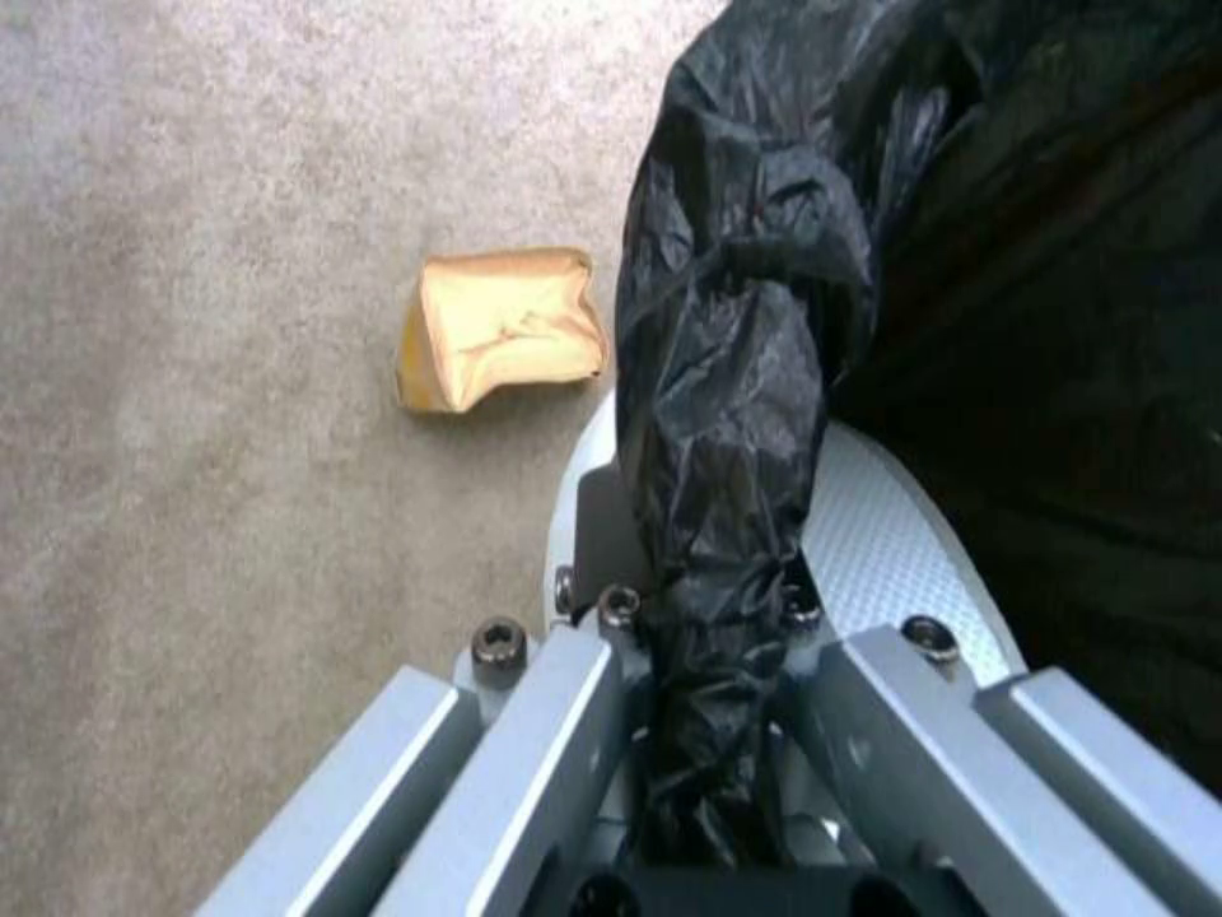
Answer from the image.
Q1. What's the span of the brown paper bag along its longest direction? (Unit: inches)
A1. 5.9 inches end to end.

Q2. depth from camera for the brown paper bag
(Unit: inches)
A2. The camera is 18.3 inches from the brown paper bag.

